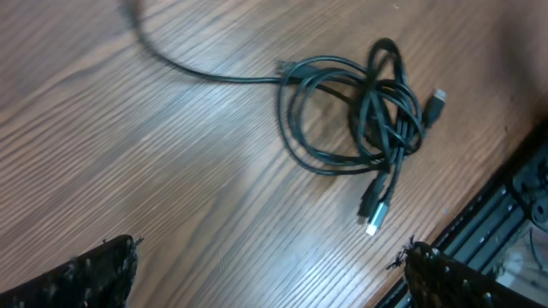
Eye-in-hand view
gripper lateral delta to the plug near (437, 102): 18 centimetres right
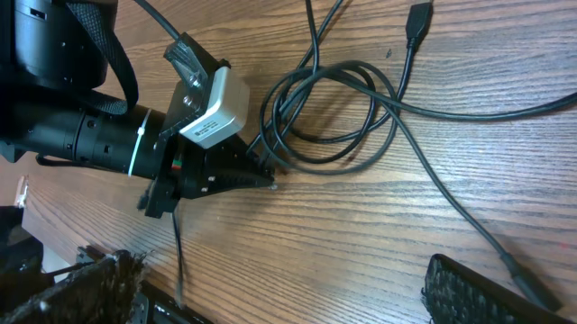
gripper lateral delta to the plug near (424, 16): 11 centimetres right
